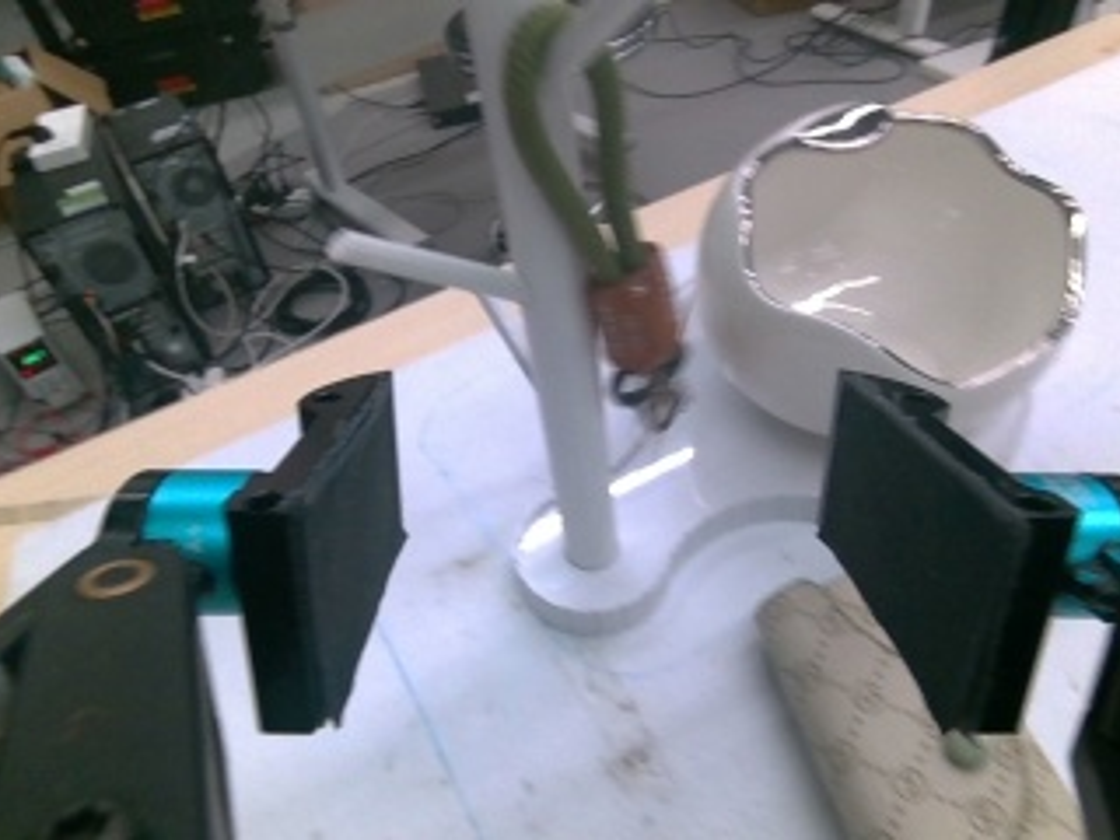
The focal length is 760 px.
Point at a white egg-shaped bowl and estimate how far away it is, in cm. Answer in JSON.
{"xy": [894, 246], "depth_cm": 33.0}
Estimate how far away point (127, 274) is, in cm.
127.7
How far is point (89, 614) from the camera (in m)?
0.061
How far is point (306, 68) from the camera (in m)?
1.627
